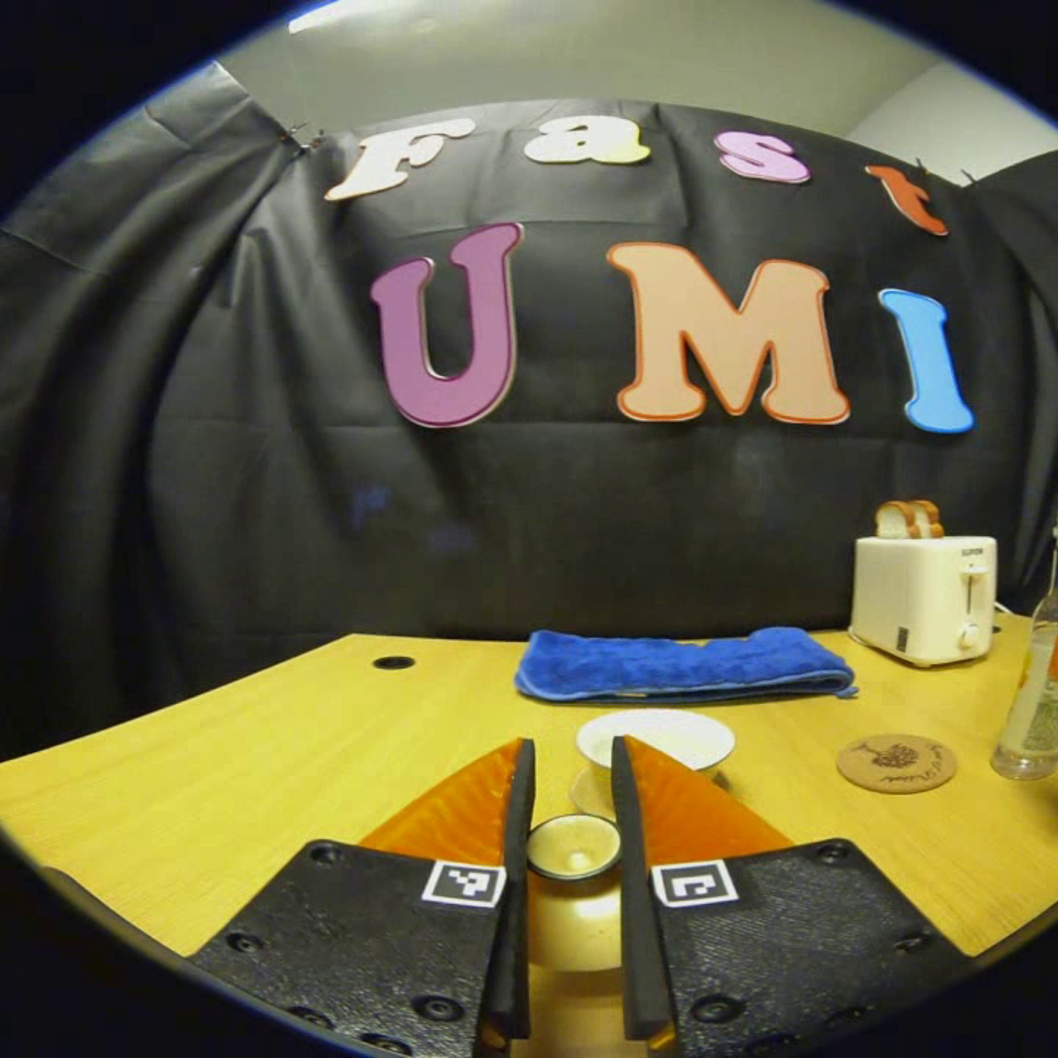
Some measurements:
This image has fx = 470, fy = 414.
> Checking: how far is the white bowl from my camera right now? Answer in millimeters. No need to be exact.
224 mm.
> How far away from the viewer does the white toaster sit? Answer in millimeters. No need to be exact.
393 mm.
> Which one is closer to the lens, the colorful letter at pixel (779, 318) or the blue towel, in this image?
The blue towel.
